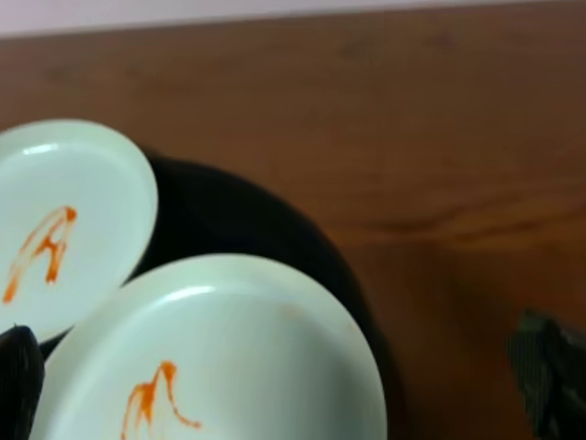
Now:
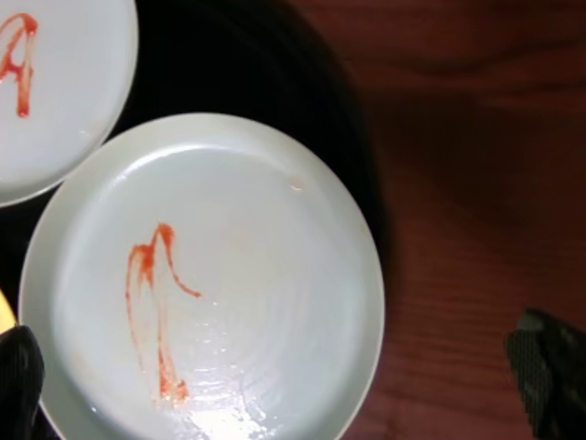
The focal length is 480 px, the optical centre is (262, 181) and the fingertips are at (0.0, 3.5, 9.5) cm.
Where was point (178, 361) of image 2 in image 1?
out of view
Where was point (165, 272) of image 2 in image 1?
[165, 407]
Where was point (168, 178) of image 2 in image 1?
[174, 321]
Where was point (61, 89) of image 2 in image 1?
[88, 258]
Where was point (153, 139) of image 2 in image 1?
[163, 284]
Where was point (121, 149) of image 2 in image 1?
[132, 295]
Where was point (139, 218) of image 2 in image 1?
[142, 359]
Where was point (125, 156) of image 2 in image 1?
[135, 302]
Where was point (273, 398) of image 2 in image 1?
out of view
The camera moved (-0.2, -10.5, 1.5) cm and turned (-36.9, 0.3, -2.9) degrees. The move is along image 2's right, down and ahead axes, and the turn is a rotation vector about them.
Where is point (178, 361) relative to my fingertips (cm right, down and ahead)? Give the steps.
Same point in image 1: out of view, so can't triangulate
Estimated depth ≈ 24.6 cm
Right of the camera = (x - centre x) * depth / focal length = (178 - 262) * 24.6 / 480 = -4.3 cm
Down from the camera = (y - centre y) * depth / focal length = (361 - 181) * 24.6 / 480 = 9.2 cm
From the fingertips = (right, down, depth) - fingertips = (-4.3, 9.2, 24.6) - (0.0, 3.5, 9.5) = (-4.3, 5.7, 15.1) cm
Between the fingers? no
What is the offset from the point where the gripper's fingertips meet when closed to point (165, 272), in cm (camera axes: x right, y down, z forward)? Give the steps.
Same point in image 1: (165, 407)
Lens distortion: small
With the camera's turn undone = (165, 407) rotated by (36.9, -0.3, 2.9) degrees = (167, 77)
Disparity in y = 77 - 272 = -195 px
Pixels from centre = 77 - 181 = -104 px
Depth = (focal length * move down - pixels from centre * move ahead) / disparity = (480 * (-10.5) - (-104) * 1.5) / (-195) = (-5040 - (-156)) / (-195) = -4884 / (-195) = 25.0 cm
Right of the camera = (x - centre x) * depth / focal length = (165 - 262) * 25.0 / 480 = -5.1 cm
Down from the camera = (y - centre y) * depth / focal length = (272 - 181) * 25.0 / 480 = 4.7 cm
From the fingertips = (right, down, depth) - fingertips = (-5.1, 4.7, 25.0) - (0.0, 3.5, 9.5) = (-5.1, 1.2, 15.5) cm
Between the fingers? no
